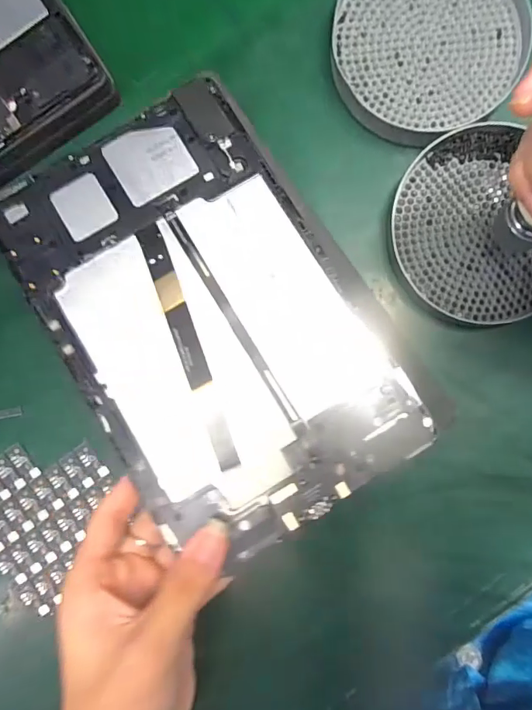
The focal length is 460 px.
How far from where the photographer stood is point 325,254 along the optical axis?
10.30 inches

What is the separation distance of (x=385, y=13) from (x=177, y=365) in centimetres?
24.7

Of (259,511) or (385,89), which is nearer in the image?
(259,511)

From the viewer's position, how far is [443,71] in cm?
28.8

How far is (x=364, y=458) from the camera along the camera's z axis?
0.235 meters

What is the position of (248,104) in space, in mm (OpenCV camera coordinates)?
(-10, -153, 301)

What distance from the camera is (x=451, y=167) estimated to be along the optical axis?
0.283m

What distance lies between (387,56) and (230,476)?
26.7cm

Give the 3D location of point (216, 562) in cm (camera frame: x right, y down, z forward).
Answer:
(-2.4, 10.4, 22.2)

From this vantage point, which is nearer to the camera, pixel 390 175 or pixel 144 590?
pixel 144 590

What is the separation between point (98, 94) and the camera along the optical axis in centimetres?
30.2

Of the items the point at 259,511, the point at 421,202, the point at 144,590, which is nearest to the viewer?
the point at 259,511

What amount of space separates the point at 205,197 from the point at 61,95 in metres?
0.112

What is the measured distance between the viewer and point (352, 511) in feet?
0.948

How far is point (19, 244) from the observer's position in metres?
0.268

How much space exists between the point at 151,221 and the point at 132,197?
18 millimetres

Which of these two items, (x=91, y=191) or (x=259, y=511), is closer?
(x=259, y=511)

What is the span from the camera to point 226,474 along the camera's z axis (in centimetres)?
24.0

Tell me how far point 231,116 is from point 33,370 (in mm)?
199

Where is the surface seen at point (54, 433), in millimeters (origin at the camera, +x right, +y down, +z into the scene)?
(-136, 52, 304)

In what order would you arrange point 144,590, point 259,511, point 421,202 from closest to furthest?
point 259,511 < point 144,590 < point 421,202

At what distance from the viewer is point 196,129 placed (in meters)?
0.275

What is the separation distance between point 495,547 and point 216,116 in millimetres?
310
